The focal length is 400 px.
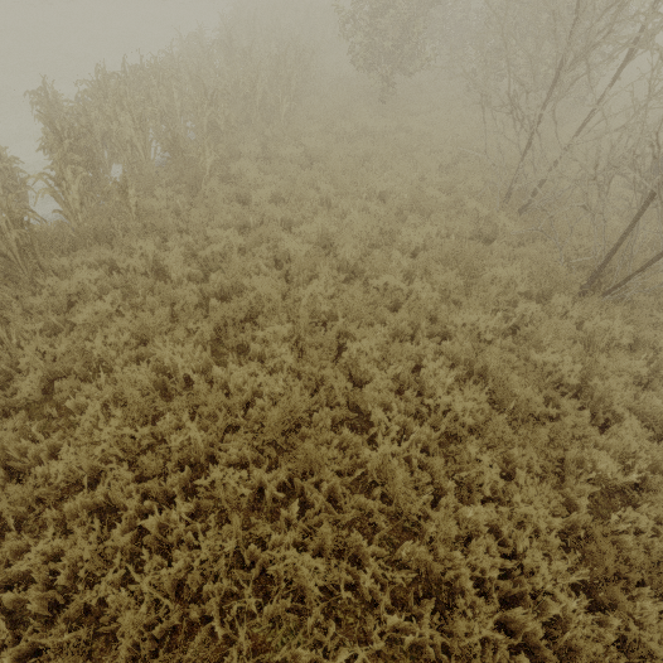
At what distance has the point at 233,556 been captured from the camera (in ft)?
14.0

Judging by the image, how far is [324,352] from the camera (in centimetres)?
571

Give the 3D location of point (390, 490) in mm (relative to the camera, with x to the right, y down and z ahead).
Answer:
(656, 1813, 4735)

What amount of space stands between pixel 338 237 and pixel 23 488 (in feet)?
20.3

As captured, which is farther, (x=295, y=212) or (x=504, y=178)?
(x=504, y=178)

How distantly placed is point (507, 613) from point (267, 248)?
6.38 m

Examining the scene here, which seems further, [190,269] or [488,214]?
[488,214]

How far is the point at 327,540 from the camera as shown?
408cm

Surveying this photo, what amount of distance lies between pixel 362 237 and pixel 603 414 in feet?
15.6

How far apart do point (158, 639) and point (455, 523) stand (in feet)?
9.97

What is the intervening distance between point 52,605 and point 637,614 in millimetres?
5552

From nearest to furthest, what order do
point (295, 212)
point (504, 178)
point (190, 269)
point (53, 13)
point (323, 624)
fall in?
point (323, 624)
point (190, 269)
point (295, 212)
point (504, 178)
point (53, 13)

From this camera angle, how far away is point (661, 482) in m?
5.03

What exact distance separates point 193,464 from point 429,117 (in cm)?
1260

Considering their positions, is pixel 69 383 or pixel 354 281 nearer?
pixel 69 383

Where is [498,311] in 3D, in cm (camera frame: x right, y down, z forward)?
(265, -33, 660)

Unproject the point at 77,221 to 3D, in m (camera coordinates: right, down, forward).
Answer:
(-4.62, -2.01, 6.99)

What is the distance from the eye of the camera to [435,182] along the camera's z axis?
952 cm

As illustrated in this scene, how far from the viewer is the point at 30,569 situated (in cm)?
373

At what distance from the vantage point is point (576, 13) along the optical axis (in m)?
6.80

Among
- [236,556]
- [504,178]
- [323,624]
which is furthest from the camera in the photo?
[504,178]

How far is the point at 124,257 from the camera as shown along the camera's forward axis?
23.1ft

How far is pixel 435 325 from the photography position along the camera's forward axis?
21.1 feet
